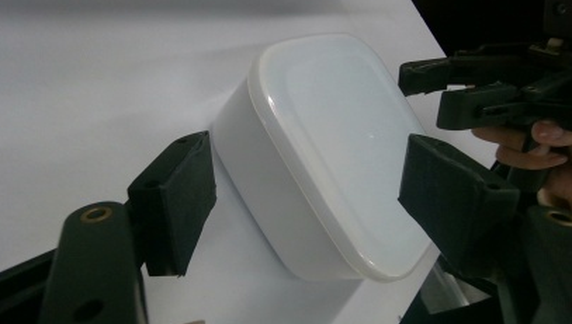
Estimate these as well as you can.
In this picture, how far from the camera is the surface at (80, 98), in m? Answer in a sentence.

The estimated depth of the surface at (80, 98) from the camera is 0.146 metres.

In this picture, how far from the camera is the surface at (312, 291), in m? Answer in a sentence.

The estimated depth of the surface at (312, 291) from the camera is 0.182 metres.

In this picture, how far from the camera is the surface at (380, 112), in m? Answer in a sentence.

The estimated depth of the surface at (380, 112) from the camera is 0.176 metres.

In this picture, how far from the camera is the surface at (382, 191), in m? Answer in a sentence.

The estimated depth of the surface at (382, 191) from the camera is 0.152 metres.

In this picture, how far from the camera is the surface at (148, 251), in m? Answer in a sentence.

The estimated depth of the surface at (148, 251) from the camera is 0.077 metres.

